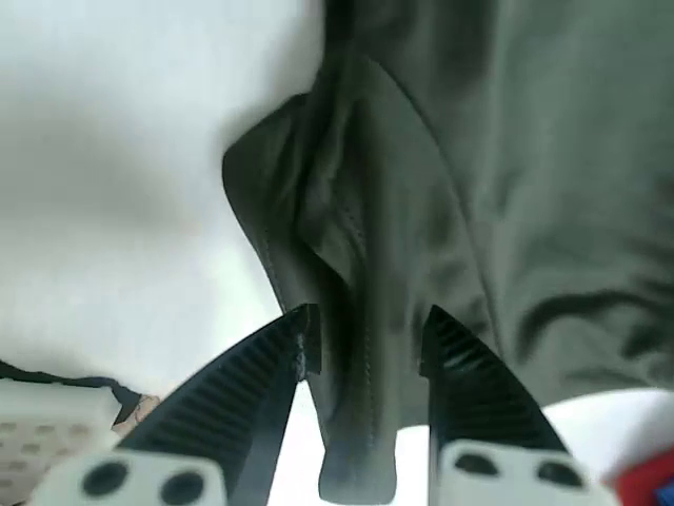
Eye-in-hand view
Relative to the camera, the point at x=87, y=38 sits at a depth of 12.9 centimetres.
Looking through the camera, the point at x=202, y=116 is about 13.8 centimetres away.
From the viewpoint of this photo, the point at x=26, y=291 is 14.9 centimetres away.
